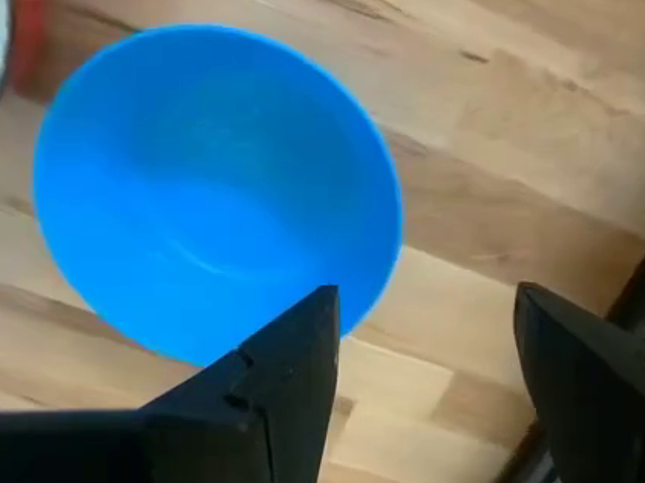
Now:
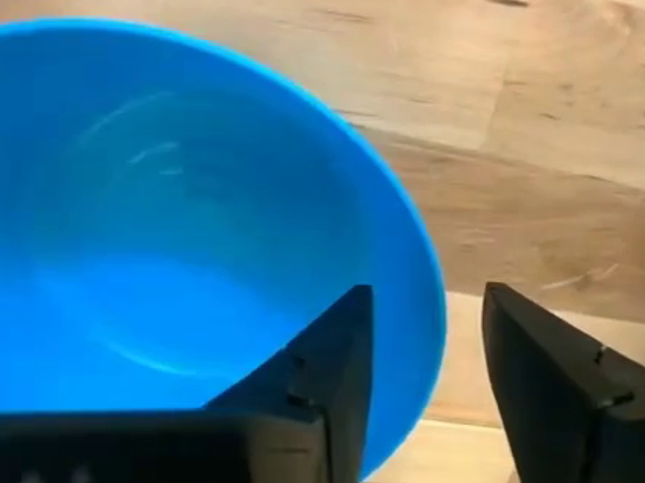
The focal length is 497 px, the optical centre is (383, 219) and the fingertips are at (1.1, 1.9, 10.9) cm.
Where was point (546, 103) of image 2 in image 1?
[491, 127]
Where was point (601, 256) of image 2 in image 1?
[517, 242]
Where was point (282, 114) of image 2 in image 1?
[320, 102]
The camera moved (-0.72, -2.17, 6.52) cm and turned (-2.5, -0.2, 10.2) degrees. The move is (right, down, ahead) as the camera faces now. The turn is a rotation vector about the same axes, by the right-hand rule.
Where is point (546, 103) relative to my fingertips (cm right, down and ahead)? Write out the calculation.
In image 1: (491, 127)
Lens distortion: small
Without the rotation = (491, 127) rotated by (2.5, 0.2, -10.2) degrees = (474, 86)
Disparity in x = 474 - 546 = -72 px
Pixels from centre = 474 - 383 = 91 px
Depth = (focal length * move right - pixels from centre * move ahead) / disparity = (497 * (-0.72) - 91 * 6.52) / (-72) = (-357.84 - 593.32) / (-72) = -951.16 / (-72) = 13.2 cm
Right of the camera = (x - centre x) * depth / focal length = (546 - 383) * 13.2 / 497 = 4.3 cm
Down from the camera = (y - centre y) * depth / focal length = (103 - 219) * 13.2 / 497 = -3.1 cm
From the fingertips = (right, down, depth) - fingertips = (4.3, -3.1, 13.2) - (1.1, 1.9, 10.9) = (3.2, -5.0, 2.3) cm
Between the fingers? no
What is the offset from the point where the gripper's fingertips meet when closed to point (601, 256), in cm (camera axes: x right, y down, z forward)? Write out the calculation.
In image 1: (517, 242)
Lens distortion: small
Without the rotation = (517, 242) rotated by (2.5, 0.2, -10.2) degrees = (519, 196)
Disparity in x = 519 - 601 = -82 px
Pixels from centre = 519 - 383 = 136 px
Depth = (focal length * move right - pixels from centre * move ahead) / disparity = (497 * (-0.72) - 136 * 6.52) / (-82) = (-357.84 - 886.72) / (-82) = -1244.56 / (-82) = 15.2 cm
Right of the camera = (x - centre x) * depth / focal length = (601 - 383) * 15.2 / 497 = 6.7 cm
Down from the camera = (y - centre y) * depth / focal length = (256 - 219) * 15.2 / 497 = 1.1 cm
From the fingertips = (right, down, depth) - fingertips = (6.7, 1.1, 15.2) - (1.1, 1.9, 10.9) = (5.6, -0.8, 4.3) cm
Between the fingers? no
